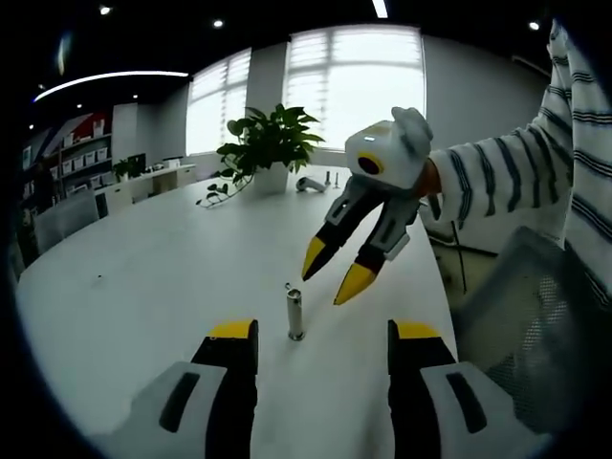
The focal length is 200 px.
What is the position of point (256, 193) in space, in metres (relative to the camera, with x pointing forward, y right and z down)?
(0.758, -0.246, -0.158)

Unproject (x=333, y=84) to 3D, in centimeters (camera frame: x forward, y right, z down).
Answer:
(193.0, 16.1, -177.2)

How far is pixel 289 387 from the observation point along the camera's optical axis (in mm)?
143

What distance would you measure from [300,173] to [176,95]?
13.360 feet

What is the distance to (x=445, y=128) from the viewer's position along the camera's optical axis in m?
1.675

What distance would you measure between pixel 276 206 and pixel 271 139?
0.249 metres

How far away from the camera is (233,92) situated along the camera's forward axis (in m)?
2.393

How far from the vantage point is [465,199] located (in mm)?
200

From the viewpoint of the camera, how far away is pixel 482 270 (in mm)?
1589

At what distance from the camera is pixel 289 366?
0.539ft

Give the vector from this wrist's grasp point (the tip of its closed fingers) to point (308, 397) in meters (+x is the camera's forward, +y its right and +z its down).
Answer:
(0.019, -0.013, 0.084)

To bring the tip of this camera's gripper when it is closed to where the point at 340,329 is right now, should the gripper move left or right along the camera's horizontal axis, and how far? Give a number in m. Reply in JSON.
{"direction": "right", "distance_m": 0.021}

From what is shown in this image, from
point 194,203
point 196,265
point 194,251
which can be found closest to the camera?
point 196,265

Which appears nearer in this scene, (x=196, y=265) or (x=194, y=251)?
(x=196, y=265)

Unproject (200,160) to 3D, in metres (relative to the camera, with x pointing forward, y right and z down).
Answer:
(2.923, -2.076, -1.284)

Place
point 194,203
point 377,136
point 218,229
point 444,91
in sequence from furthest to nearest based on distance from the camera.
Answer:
point 444,91 → point 194,203 → point 218,229 → point 377,136

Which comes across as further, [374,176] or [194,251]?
[194,251]

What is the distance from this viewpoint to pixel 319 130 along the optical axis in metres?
2.202

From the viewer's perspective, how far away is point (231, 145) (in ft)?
1.991

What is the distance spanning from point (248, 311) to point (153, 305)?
0.147 metres

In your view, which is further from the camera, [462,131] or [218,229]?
[462,131]

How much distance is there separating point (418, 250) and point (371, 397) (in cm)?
33.1

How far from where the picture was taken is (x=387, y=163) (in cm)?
15.9

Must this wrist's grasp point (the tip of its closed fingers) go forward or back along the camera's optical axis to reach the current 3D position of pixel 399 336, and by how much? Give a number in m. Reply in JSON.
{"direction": "back", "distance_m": 0.028}

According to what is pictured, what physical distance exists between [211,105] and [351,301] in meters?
3.776

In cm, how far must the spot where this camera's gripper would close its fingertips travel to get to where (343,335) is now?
10.7
